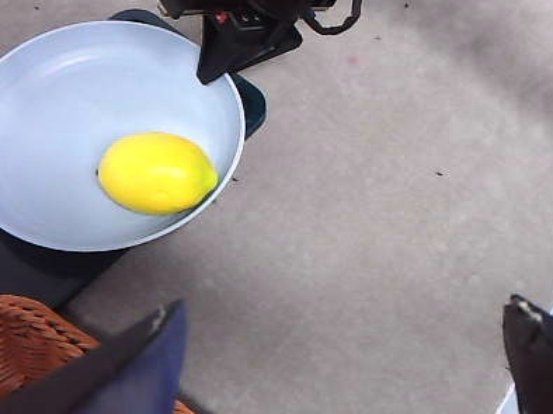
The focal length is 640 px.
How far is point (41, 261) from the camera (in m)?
0.448
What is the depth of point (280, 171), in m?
0.513
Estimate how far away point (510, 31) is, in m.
0.623
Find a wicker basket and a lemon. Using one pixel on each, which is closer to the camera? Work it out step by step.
Wicker basket: pixel (4, 343), depth ≈ 38.2 cm
Lemon: pixel (157, 174), depth ≈ 43.3 cm
Compare the depths: 38.2 < 43.3
Closer: wicker basket
